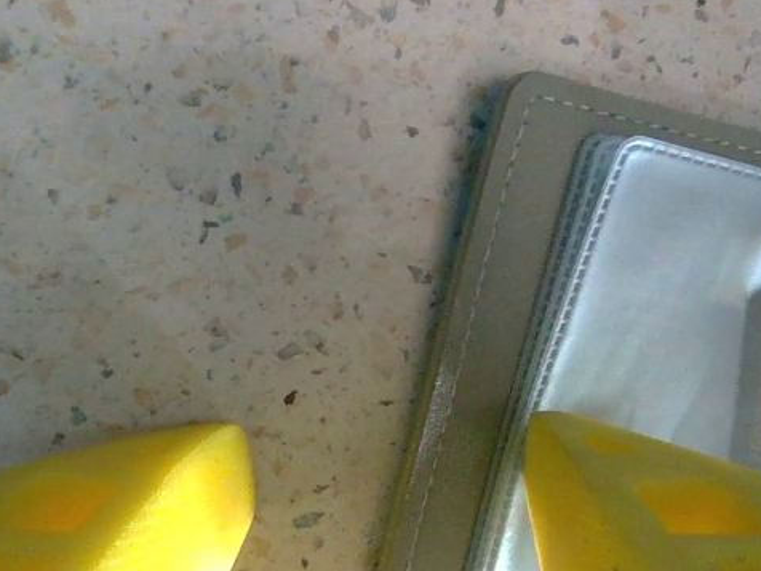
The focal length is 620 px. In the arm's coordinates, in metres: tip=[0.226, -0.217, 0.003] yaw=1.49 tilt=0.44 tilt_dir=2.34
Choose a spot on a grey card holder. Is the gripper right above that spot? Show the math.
Grey card holder: at (582, 157)
Spot straight below the gripper: (372, 436)
Gap right in the image ≈ 0.031 m
Gap up in the image ≈ 0.042 m
Image right, in the arm's axes = (cos(yaw), sin(yaw)) = (cos(1.49), sin(1.49)) = (0.081, 0.997)
Image up, in the arm's axes = (-sin(yaw), cos(yaw)) = (-0.997, 0.081)
Move = gap right × image right + gap up × image up = 0.031 × (0.081, 0.997) + 0.042 × (-0.997, 0.081) = (-0.039, 0.034) m
New position = tip + move = (0.226, -0.217) + (-0.039, 0.034) = (0.187, -0.183) m
Distance to move = √((-0.039)² + 0.034²) = 0.052 m
Lined up (within 0.02 m)? 0.052 ≥ 0.02, so no
